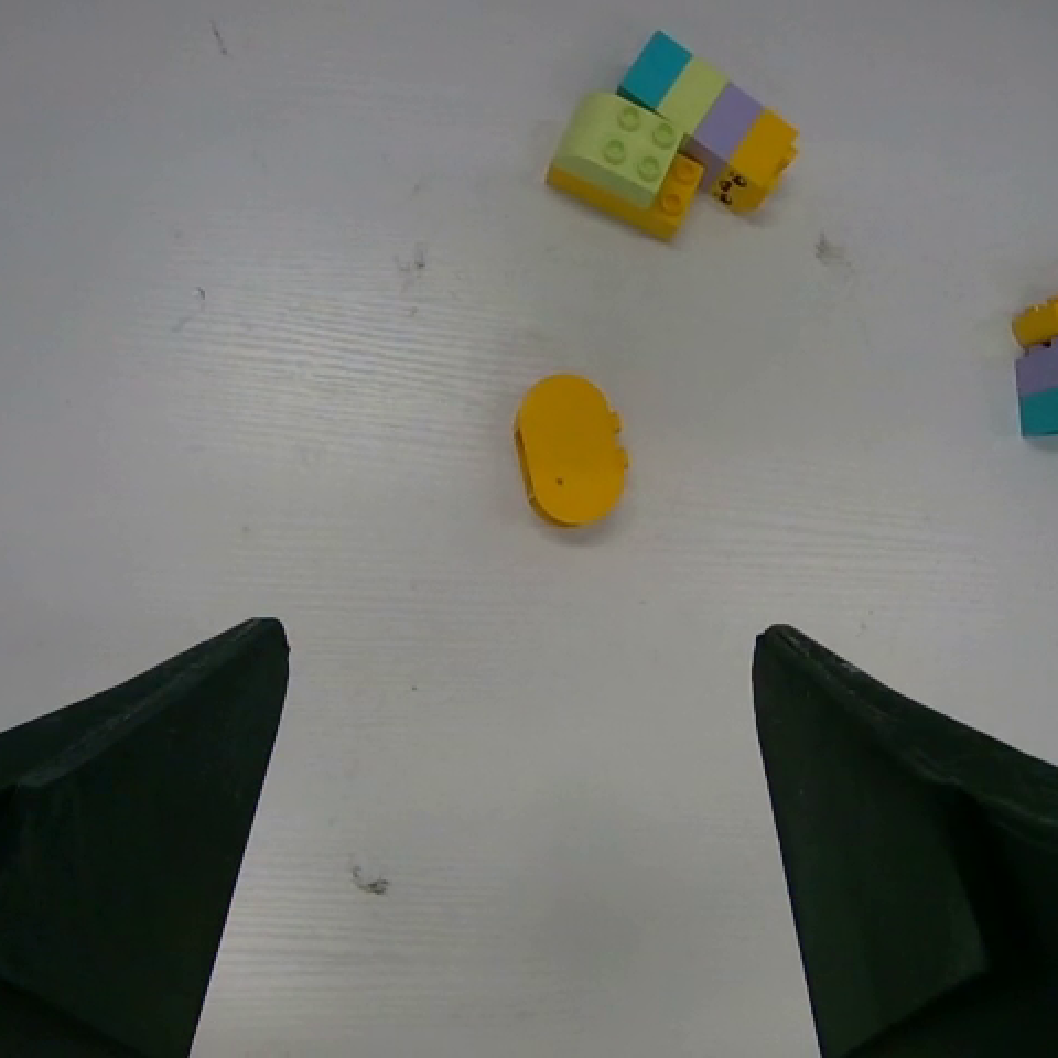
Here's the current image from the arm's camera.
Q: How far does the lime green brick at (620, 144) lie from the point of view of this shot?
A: Approx. 35.6cm.
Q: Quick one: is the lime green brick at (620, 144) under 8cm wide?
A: Yes.
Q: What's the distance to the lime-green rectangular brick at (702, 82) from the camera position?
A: Approx. 37.0cm.
